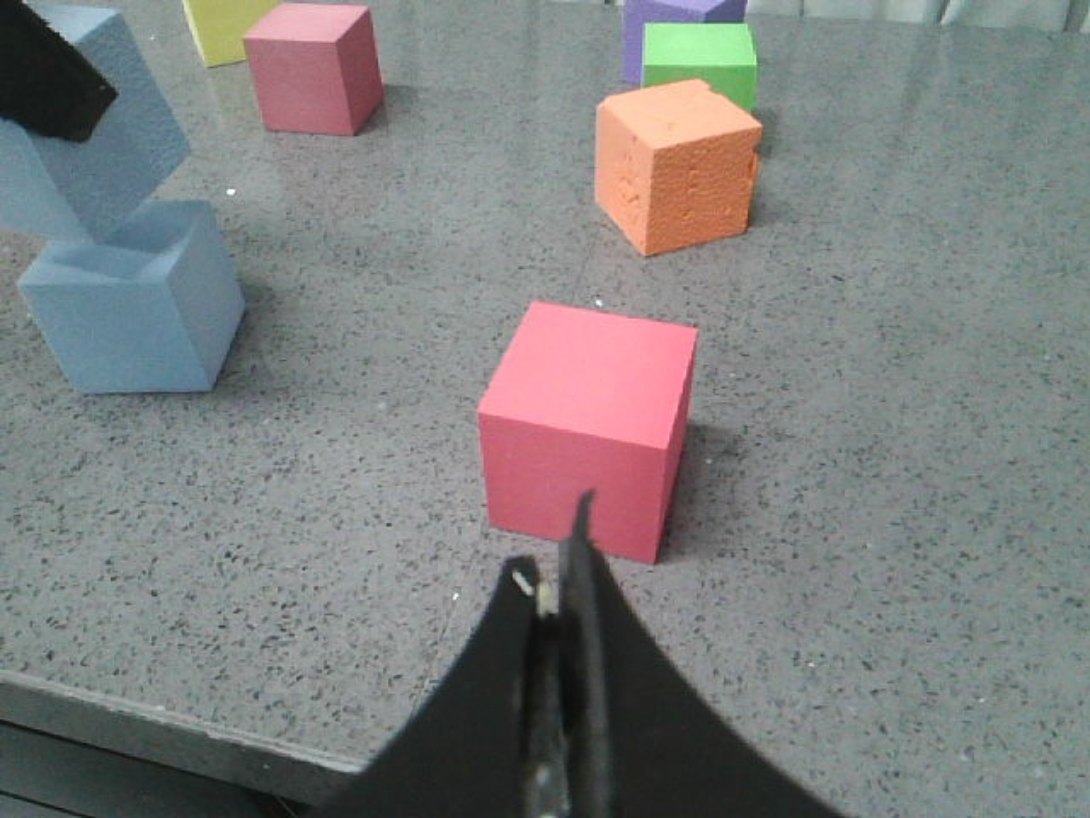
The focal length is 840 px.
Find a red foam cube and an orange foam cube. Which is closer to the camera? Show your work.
Red foam cube: at (588, 428), depth: about 25.9 cm
Orange foam cube: at (676, 166), depth: about 40.0 cm
Comparison: 25.9 < 40.0
Closer: red foam cube
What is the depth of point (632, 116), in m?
0.414
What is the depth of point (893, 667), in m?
0.263
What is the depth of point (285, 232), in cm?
45.7
